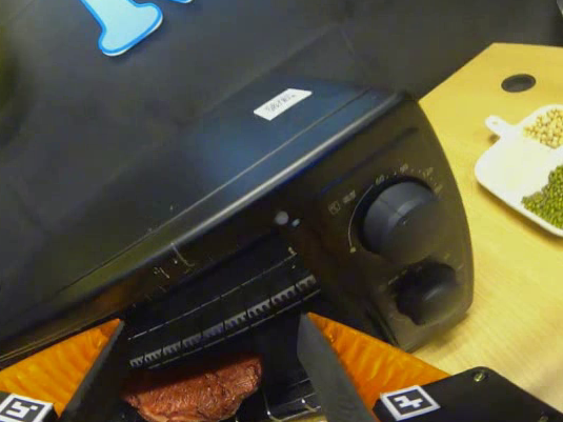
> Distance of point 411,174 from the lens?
The depth is 125 mm.
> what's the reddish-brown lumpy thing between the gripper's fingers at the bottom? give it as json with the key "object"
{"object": "piece of meat, maybe a fake one"}
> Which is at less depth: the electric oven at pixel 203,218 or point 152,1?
That's the electric oven at pixel 203,218.
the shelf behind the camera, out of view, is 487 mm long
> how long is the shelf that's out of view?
487 mm long
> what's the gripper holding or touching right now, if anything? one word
nothing
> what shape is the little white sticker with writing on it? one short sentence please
it's a small rectangle.
